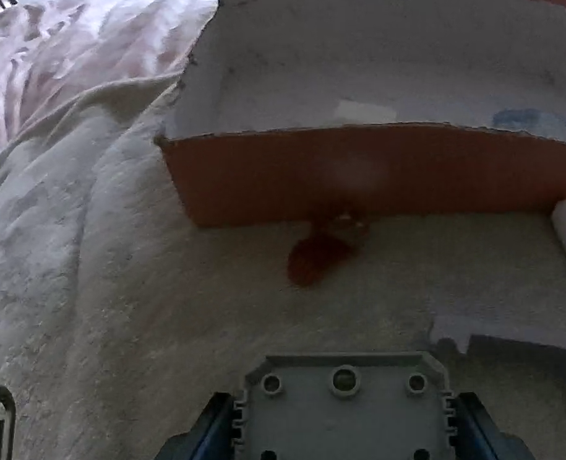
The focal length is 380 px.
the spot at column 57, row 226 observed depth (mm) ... 176
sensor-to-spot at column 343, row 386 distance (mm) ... 110
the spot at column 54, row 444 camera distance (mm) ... 106
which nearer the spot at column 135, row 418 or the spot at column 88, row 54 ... spot at column 135, row 418
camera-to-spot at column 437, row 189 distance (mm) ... 150
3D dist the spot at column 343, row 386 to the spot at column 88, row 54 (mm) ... 502
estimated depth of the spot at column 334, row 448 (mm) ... 97
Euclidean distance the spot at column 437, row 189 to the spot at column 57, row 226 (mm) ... 185
